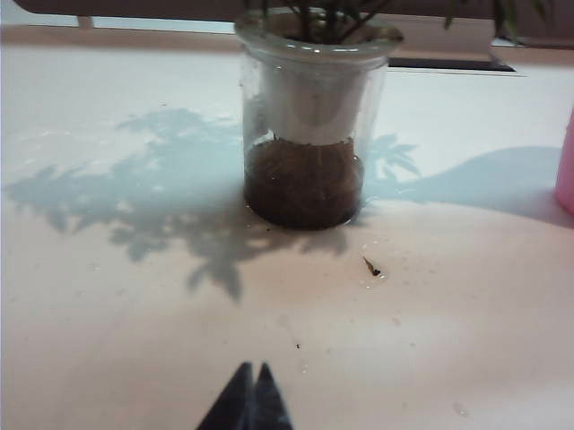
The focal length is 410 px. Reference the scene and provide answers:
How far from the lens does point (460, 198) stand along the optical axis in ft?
1.208

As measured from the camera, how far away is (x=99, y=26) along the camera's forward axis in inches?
26.88

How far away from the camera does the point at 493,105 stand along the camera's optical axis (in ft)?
1.784

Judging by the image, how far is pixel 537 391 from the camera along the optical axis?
0.227m

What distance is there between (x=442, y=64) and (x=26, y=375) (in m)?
0.673

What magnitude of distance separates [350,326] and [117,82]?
0.436m

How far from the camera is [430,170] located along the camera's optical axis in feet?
1.323

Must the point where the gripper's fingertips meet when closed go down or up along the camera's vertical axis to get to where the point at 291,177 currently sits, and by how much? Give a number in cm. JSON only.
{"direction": "up", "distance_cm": 6.6}

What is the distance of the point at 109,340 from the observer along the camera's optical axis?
0.765ft

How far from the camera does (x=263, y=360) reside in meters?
0.230

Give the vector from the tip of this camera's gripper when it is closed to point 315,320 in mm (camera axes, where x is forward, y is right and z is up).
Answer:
(159, 22, -27)

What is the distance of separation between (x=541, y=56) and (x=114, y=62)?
71.7 cm

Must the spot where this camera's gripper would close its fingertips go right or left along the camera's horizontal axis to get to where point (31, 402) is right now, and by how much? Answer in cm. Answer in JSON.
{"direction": "left", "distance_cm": 12.2}

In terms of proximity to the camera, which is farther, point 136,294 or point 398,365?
point 136,294

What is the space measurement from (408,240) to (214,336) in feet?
0.543

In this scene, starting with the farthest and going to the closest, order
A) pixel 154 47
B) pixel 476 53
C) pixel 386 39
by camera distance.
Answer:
1. pixel 476 53
2. pixel 154 47
3. pixel 386 39

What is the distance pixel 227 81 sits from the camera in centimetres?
54.1

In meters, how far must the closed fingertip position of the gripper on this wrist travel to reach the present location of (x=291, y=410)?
0.130

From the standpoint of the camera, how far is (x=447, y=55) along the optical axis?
0.702 m

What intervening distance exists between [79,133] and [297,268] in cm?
27.8

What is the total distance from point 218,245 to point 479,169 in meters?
0.275

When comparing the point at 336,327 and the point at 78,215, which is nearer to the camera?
the point at 336,327

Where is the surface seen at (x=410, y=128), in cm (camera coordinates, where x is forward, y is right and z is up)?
(47.3, 13.4, 10.2)

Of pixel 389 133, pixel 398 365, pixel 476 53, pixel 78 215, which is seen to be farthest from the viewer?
pixel 476 53

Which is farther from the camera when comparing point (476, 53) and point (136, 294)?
point (476, 53)

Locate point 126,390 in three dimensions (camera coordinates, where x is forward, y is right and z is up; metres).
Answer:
(0.212, -0.087, -0.090)

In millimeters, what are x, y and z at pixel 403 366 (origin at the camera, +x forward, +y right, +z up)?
(233, 62, -86)
